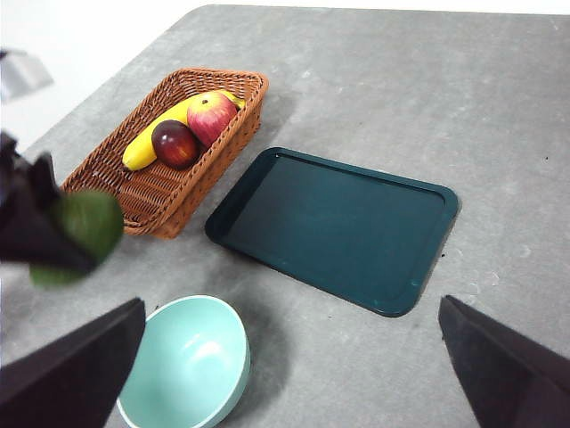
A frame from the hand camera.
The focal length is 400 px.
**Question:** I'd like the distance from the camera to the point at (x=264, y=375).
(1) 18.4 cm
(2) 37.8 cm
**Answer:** (2) 37.8 cm

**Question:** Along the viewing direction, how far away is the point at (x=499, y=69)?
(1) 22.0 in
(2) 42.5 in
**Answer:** (1) 22.0 in

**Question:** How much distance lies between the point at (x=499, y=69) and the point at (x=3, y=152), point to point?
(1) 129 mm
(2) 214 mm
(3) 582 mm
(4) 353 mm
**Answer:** (3) 582 mm

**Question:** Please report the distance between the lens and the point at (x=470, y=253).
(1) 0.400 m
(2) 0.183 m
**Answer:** (1) 0.400 m

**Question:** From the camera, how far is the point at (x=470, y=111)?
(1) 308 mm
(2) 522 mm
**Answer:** (2) 522 mm

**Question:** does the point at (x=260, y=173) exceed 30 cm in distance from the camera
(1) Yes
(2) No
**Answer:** (1) Yes

